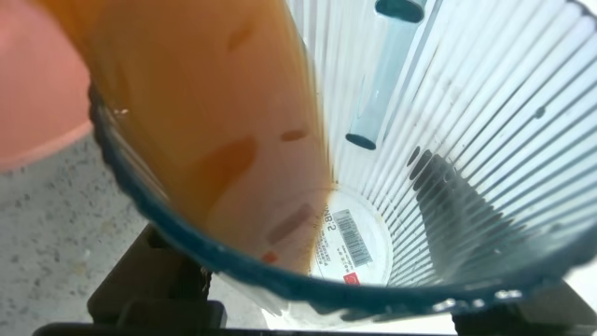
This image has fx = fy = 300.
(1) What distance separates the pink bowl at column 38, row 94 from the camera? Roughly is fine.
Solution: Close to 13 centimeters.
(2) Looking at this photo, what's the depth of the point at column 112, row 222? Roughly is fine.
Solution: About 18 centimeters from the camera.
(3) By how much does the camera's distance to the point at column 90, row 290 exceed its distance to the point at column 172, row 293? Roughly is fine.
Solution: by 10 centimeters
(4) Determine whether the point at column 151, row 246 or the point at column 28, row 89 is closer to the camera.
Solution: The point at column 151, row 246 sits closer.
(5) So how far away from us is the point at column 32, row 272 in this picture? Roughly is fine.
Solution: 14 centimeters, roughly.
